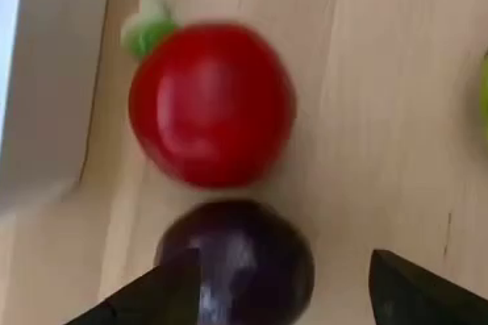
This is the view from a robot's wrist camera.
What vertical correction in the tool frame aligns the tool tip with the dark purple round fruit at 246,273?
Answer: 0.031 m down relative to the gripper axis.
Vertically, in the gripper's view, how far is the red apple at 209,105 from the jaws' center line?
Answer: About 0.032 m up.
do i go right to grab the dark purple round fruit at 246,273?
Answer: No.
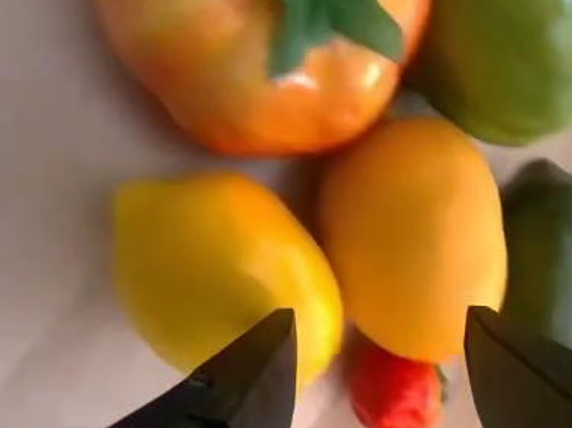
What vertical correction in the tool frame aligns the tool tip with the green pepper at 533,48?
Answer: 0.061 m up relative to the gripper axis.
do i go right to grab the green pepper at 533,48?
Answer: Yes.
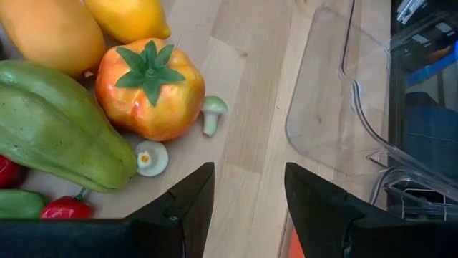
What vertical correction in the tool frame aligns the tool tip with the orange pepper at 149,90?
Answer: 0.027 m up relative to the gripper axis.
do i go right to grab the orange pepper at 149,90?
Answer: No.
